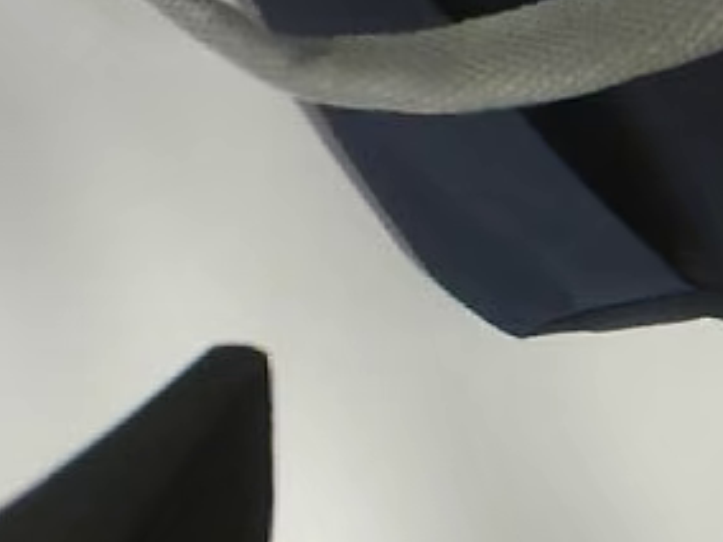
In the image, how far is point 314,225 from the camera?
37.4cm

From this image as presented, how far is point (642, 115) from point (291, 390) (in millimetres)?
164

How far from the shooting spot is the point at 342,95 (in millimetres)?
240

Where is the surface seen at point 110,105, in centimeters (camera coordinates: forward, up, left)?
(36.5, 4.7, 7.0)

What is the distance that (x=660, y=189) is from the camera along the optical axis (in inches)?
10.05

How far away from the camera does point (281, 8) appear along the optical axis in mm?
333

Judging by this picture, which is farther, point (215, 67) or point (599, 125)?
point (215, 67)

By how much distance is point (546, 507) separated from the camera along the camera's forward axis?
38.5 cm

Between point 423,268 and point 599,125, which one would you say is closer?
point 599,125

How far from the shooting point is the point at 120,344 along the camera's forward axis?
1.194 ft

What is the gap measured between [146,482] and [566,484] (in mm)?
304

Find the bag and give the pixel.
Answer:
(586, 90)

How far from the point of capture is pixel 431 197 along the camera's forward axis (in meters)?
0.330

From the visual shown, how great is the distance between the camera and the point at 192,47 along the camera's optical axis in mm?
369

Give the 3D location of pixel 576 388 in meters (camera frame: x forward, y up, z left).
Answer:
(0.387, -0.037, -0.067)

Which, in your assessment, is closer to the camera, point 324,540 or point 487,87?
point 487,87

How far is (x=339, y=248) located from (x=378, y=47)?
142 millimetres

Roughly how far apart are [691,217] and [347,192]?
144 millimetres
